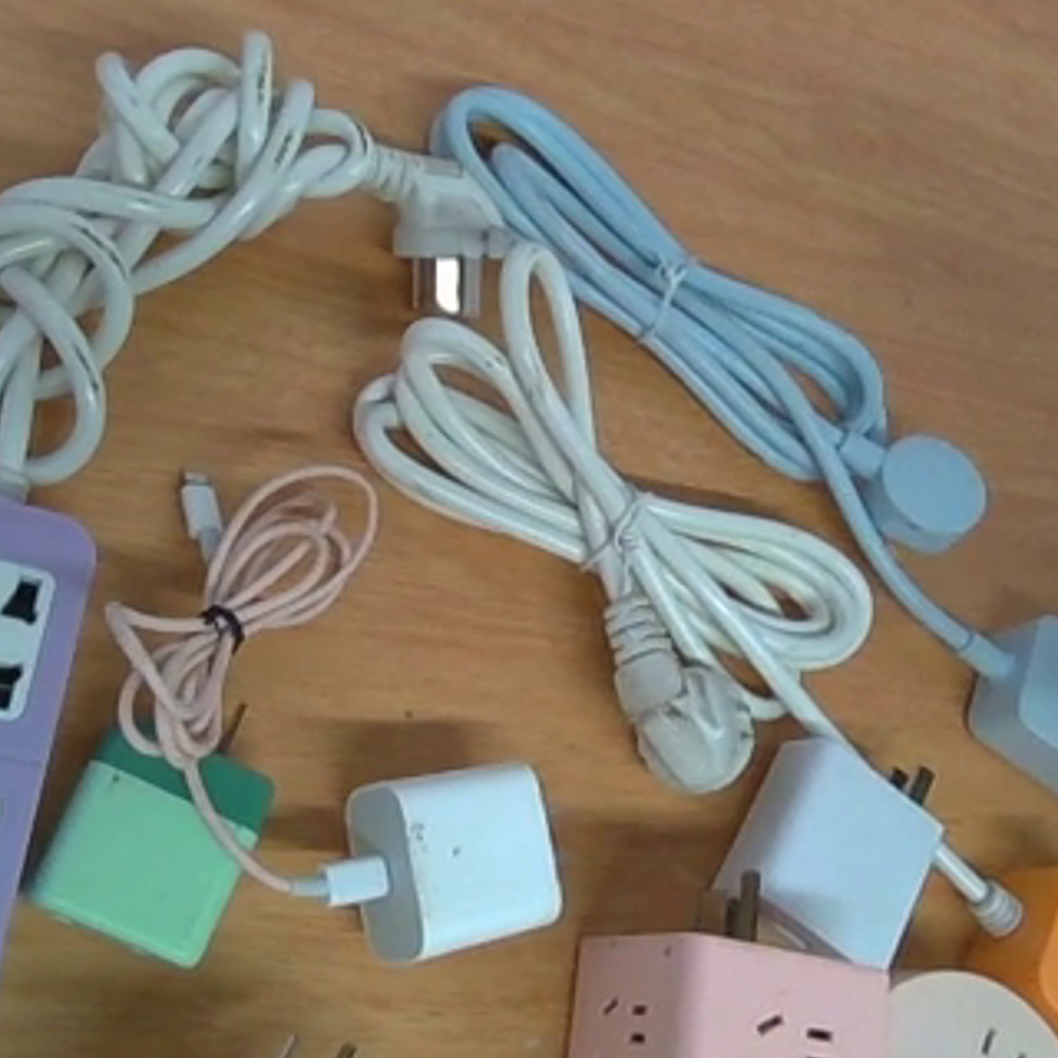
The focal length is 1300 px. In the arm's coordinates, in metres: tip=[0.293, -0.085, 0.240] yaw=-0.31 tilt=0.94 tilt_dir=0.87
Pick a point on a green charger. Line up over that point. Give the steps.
Green charger: pixel (133, 871)
Spot straight below the gripper: (45, 995)
Offset right in the picture ≈ 0.012 m
Offset up in the picture ≈ 0.026 m
Picture right, in the arm's axes = (cos(yaw), sin(yaw)) = (cos(-0.31), sin(-0.31)) = (0.952, -0.305)
Picture up, in the arm's axes = (-sin(yaw), cos(yaw)) = (0.305, 0.952)
Move = offset right · picture right + offset up · picture up = 0.012 · (0.952, -0.305) + 0.026 · (0.305, 0.952) = (0.019, 0.021) m
Target = tip + move = (0.293, -0.085) + (0.019, 0.021) = (0.312, -0.064) m
Length of the move = √(0.019² + 0.021²) = 0.028 m
Lined up to begin with (within 0.02 m)? 0.028 ≥ 0.02, so no
